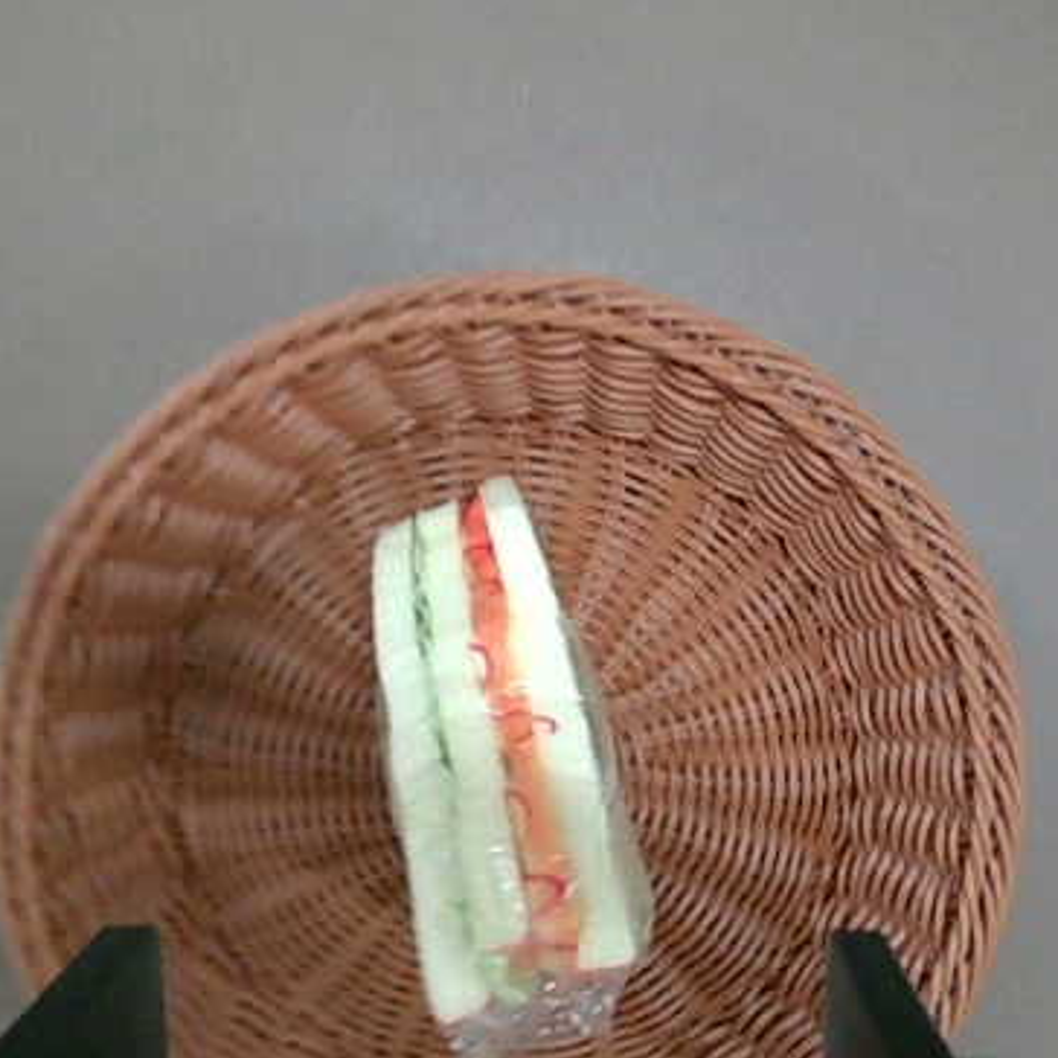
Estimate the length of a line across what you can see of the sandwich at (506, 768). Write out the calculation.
Physical span ~ 5.5 cm
Endpoints: (391, 797), (611, 742)
Apparent span = sqrt((611 - 391)**2 + (797 - 742)**2) = 227 px
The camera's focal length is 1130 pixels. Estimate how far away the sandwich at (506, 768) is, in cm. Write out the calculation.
Distance from the camera = focal length * physical span / apparent span = 1130 * 5.5 / 227 = 27.4 cm
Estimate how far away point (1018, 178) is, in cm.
36.4
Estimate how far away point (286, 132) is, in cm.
35.1
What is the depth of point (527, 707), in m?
0.275
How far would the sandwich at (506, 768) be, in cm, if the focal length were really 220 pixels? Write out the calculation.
Distance from the camera = focal length * physical span / apparent span = 220 * 5.5 / 227 = 5.3 cm
